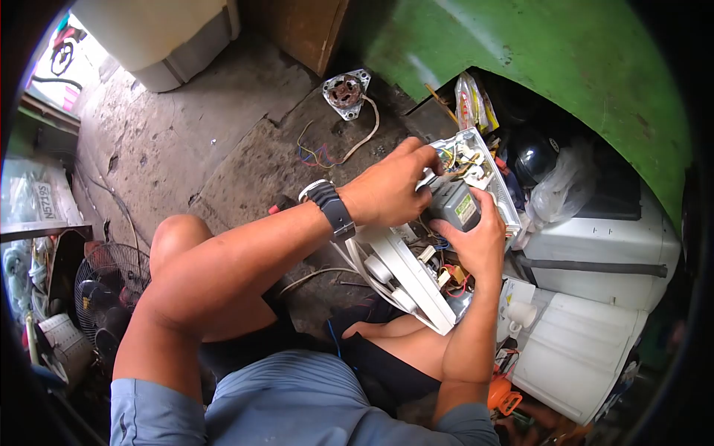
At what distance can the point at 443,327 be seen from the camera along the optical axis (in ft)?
1.077

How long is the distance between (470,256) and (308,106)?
67.7 centimetres

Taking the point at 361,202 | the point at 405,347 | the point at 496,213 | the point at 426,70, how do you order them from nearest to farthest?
the point at 361,202, the point at 496,213, the point at 405,347, the point at 426,70

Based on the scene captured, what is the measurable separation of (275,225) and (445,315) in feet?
0.973

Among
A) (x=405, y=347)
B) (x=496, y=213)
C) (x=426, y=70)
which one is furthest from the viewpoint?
(x=426, y=70)

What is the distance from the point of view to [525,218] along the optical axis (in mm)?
648

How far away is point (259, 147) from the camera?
0.666 meters

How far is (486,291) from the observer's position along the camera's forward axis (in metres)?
0.286

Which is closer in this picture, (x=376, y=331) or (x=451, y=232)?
(x=451, y=232)

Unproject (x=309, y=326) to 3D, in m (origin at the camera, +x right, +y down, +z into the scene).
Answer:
(-0.144, 0.371, 0.727)

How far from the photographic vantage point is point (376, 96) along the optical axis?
757 millimetres

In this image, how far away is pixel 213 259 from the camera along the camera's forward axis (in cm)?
17.6

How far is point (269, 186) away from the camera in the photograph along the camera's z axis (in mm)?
672

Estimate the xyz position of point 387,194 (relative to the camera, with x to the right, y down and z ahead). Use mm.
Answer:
(38, -26, 230)

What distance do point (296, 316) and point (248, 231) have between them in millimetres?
607

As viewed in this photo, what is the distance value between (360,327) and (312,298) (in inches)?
8.07

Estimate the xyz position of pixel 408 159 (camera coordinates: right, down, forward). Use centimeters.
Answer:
(6.4, -6.7, 24.5)

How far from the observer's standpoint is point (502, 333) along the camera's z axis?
66.9 centimetres

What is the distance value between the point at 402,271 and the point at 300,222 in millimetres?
165

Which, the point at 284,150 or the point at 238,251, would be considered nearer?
the point at 238,251

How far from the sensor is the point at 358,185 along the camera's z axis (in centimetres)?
23.6

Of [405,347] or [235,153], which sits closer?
[405,347]

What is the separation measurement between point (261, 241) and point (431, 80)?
606 mm
